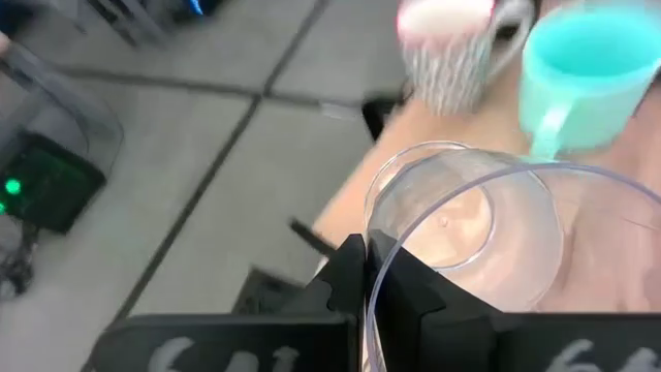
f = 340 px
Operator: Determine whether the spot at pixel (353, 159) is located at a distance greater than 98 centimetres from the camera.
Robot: yes
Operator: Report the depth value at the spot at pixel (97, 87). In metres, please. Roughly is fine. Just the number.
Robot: 3.10
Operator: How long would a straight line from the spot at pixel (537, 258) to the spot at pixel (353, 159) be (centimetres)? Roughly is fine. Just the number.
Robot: 151
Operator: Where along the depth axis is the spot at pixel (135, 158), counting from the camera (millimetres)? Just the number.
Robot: 2341
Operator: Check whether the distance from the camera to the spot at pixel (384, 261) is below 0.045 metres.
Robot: no
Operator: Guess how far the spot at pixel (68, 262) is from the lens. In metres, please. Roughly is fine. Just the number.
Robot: 2.06
